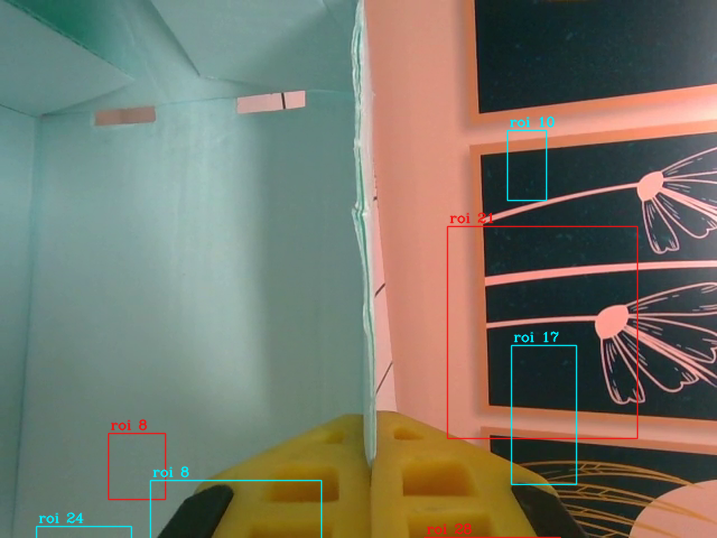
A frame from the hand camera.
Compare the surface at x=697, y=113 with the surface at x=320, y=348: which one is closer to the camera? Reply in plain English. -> In this photo, of the surface at x=697, y=113 and the surface at x=320, y=348, the one closer to the camera is the surface at x=320, y=348.
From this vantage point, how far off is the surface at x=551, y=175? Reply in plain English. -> Measured from the camera, the surface at x=551, y=175 is 0.467 meters away.
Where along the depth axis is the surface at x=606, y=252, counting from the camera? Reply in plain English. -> The camera is separated from the surface at x=606, y=252 by 0.471 meters.
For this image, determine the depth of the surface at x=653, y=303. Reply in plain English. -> The surface at x=653, y=303 appears at a camera distance of 0.471 meters.
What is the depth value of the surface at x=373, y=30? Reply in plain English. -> Seen from the camera, the surface at x=373, y=30 lies at a depth of 0.477 meters.
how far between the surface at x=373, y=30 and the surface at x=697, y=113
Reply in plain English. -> The surface at x=373, y=30 and the surface at x=697, y=113 are 0.331 meters apart.
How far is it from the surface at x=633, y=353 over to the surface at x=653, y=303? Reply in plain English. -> The estimated distance from the surface at x=653, y=303 to the surface at x=633, y=353 is 0.061 meters.
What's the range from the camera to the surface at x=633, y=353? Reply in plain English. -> The surface at x=633, y=353 has a depth from the camera of 0.490 meters.
